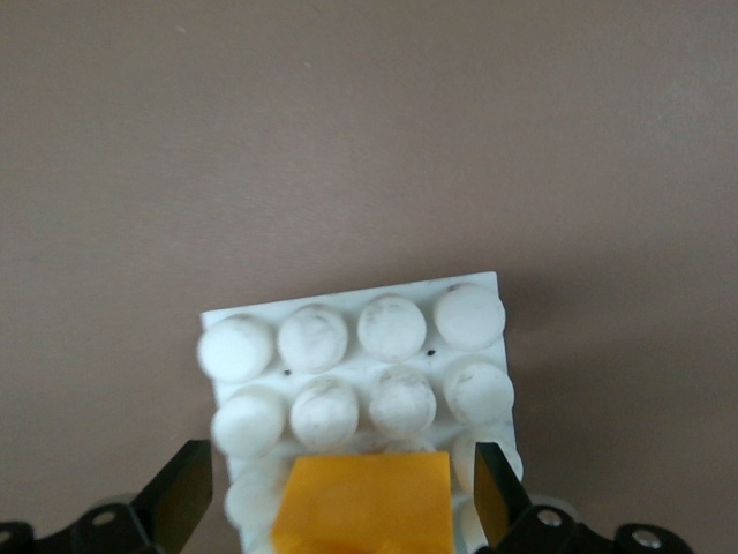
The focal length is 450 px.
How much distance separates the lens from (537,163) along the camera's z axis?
0.632 feet

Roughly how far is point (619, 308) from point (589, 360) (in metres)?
0.027

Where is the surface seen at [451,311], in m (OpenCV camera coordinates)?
(0.031, 0.011, 0.177)

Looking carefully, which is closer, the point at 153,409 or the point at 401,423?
the point at 401,423

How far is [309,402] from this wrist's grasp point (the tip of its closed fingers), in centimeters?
2.5

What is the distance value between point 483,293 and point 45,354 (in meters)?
0.194

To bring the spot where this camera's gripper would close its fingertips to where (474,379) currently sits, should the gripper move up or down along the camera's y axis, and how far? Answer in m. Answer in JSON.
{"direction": "up", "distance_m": 0.024}

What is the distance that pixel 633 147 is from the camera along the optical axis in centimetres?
19.2

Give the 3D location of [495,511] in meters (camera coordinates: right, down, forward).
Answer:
(0.034, 0.063, 0.121)

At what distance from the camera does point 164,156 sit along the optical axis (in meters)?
0.192

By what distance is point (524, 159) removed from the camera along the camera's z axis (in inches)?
7.58

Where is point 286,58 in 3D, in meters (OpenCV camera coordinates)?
(-0.037, -0.095, 0.189)

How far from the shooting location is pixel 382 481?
16.6 cm

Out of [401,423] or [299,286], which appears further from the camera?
[299,286]

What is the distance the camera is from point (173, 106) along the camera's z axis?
190 millimetres

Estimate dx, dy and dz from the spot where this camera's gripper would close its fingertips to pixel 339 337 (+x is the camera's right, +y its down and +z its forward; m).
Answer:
(-0.003, -0.040, 0.013)

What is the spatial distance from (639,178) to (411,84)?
0.107 metres

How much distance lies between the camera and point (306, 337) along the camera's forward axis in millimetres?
175

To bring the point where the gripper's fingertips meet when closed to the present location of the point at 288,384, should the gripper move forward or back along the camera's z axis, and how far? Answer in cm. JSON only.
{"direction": "forward", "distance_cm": 3.3}

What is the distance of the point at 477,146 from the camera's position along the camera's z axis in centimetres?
19.2

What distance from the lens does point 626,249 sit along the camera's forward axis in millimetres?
195

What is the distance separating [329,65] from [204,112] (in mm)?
57

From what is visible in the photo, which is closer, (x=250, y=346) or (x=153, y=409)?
(x=250, y=346)

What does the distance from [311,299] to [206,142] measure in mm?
81

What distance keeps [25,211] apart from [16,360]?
6.7 centimetres
